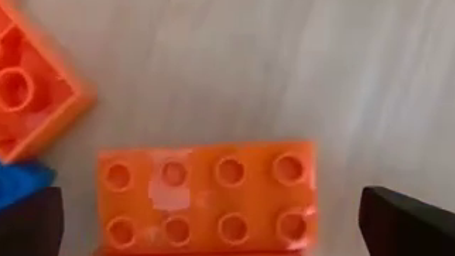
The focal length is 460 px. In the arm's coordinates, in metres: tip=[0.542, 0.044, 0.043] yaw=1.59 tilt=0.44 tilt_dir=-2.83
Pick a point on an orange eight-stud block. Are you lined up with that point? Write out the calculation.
Orange eight-stud block: pixel (204, 198)
Spot straight below the gripper: (223, 196)
Error right in the image ~ -0.005 m
Error up in the image ~ -0.001 m
Image right, in the arm's axes = (cos(yaw), sin(yaw)) = (cos(1.59), sin(1.59)) = (-0.019, 1.000)
Image up, in the arm's axes = (-sin(yaw), cos(yaw)) = (-1.000, -0.019)
Move = error right * image right + error up * image up = -0.005 * (-0.019, 1.000) + (-0.001) * (-1.000, -0.019) = (0.001, -0.005) m
New position = tip + move = (0.542, 0.044) + (0.001, -0.005) = (0.543, 0.039) m
Length of the move = sqrt(0.001**2 + (-0.005)**2) = 0.005 m
Lined up (within 0.02 m)? 0.005 < 0.02, so yes
